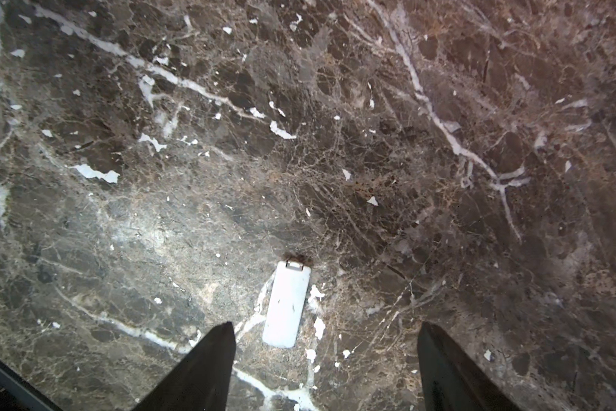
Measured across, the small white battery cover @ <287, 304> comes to 2.5 centimeters.
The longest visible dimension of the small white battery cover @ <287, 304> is 6.3 centimeters.
